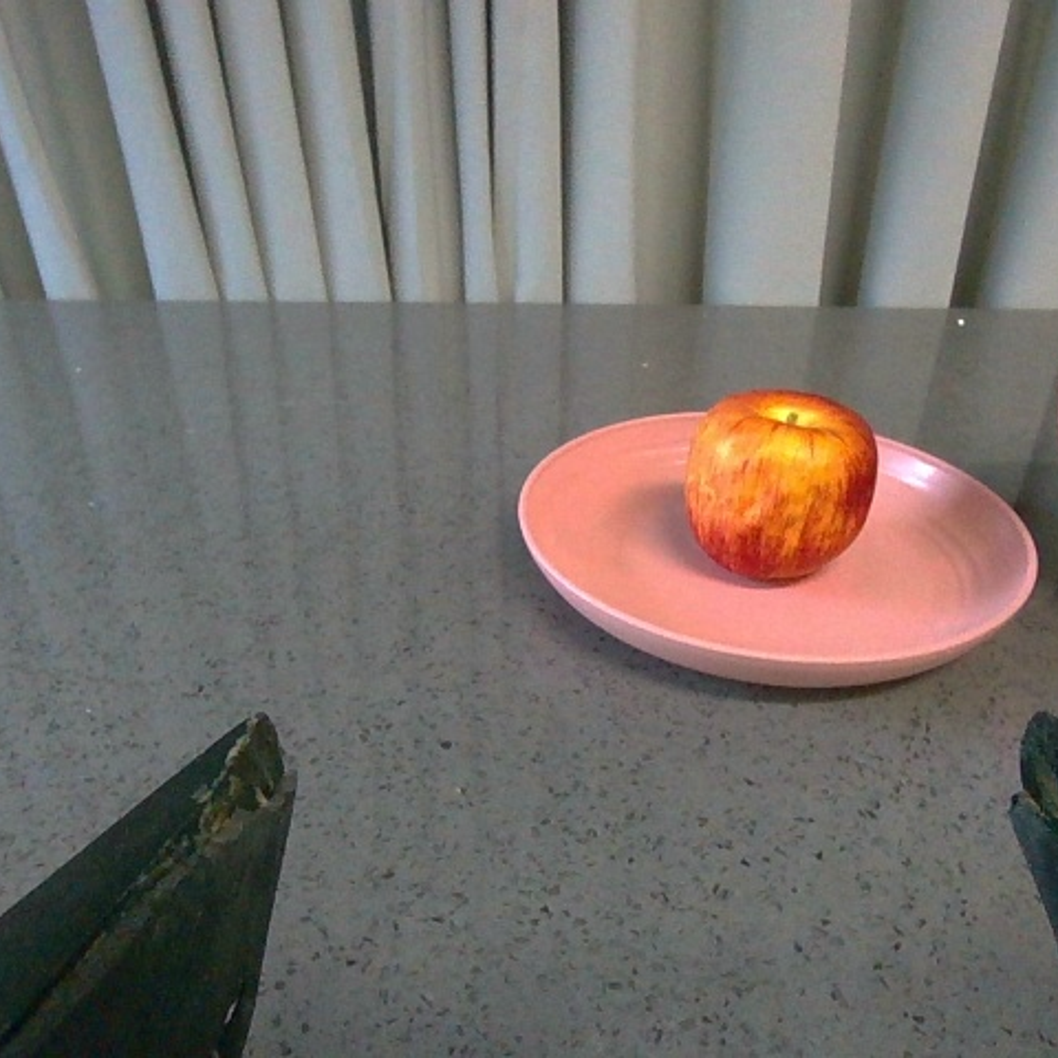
If x were measured rightward from the left edge, which of the apple and the image centre would have the higher x, the centre or the object?
(A) the centre
(B) the object
Answer: B
Would a gripper starting at the right edge of the image have less or more risk of hitting the plate at (x=937, y=571) than one at the left edge?
(A) more
(B) less
Answer: A
